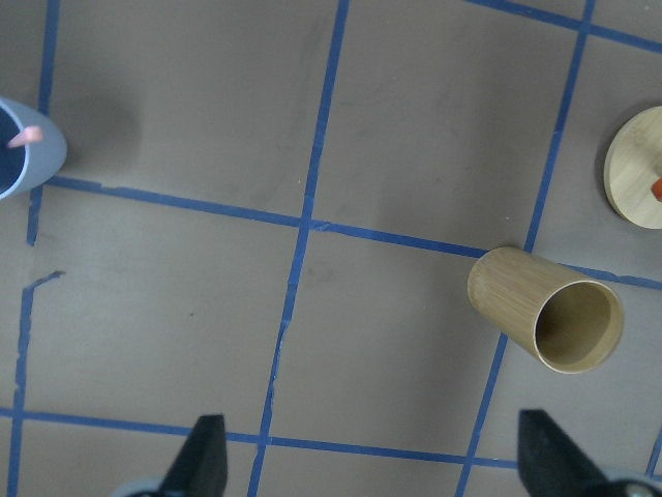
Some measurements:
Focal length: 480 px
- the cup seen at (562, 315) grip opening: 8 cm.
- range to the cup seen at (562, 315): 45 cm.
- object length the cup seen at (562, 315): 15 cm.
